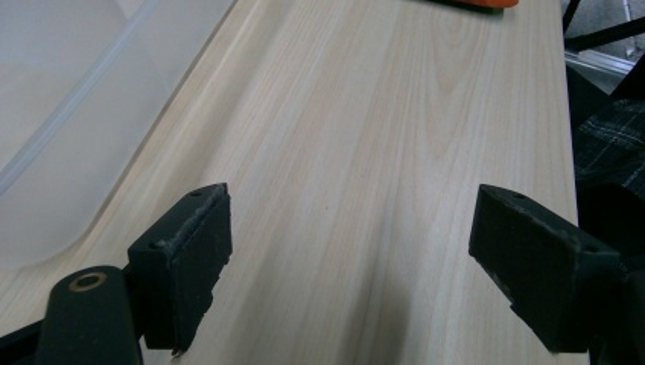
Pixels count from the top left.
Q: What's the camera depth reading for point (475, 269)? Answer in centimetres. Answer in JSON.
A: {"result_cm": 13.5}
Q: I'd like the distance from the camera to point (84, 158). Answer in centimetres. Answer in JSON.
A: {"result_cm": 10.3}
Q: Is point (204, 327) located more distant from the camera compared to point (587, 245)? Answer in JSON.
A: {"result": true}
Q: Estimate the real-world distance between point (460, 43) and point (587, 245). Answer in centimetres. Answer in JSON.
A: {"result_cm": 16.8}
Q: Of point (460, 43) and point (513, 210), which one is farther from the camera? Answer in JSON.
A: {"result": "point (460, 43)"}
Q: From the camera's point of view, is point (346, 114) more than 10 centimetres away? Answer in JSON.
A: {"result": true}
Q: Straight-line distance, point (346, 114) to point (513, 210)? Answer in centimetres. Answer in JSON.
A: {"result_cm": 10.0}
